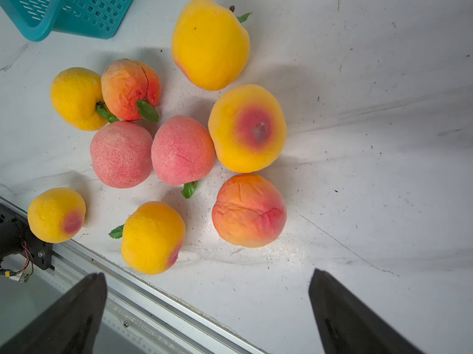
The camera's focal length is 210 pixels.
Fingertips to the wrinkled pink-orange peach at pixel (183, 155), what's the distance? Reply in plain English. Answer: Around 133 mm, I'd say.
Which side of the fingers is the teal basket at pixel (69, 3) on, and how far over? Reply in plain English. Answer: Just about 147 mm to the left.
How far does the camera sit from the teal basket at pixel (69, 3)? Reply in plain English. Answer: It's about 226 mm away.
in the cam frame, jaws up or down toward the teal basket at pixel (69, 3)
Reply in plain English. Answer: In the picture, up.
